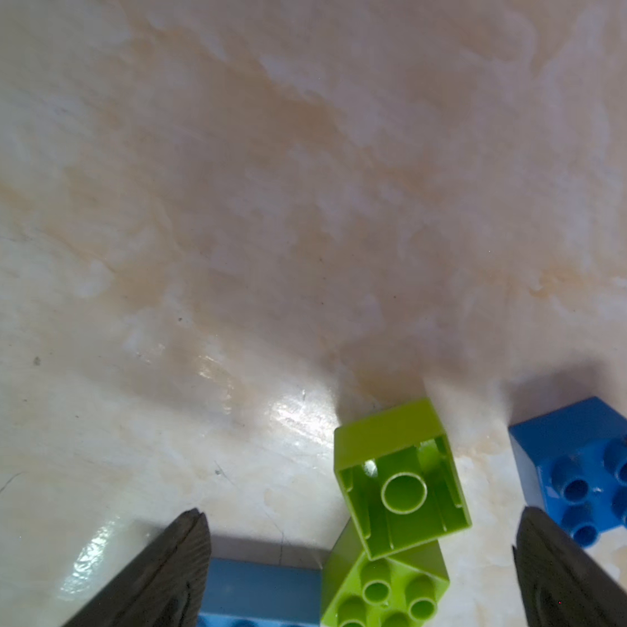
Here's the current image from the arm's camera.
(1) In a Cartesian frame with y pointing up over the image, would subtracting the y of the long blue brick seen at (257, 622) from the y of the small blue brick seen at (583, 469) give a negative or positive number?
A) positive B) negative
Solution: A) positive
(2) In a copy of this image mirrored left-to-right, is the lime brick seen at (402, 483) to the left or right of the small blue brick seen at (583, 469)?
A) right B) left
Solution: A) right
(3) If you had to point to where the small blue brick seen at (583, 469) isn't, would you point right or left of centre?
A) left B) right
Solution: A) left
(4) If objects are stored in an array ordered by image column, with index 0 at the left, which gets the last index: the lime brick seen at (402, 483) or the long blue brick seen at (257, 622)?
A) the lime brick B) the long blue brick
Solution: A) the lime brick
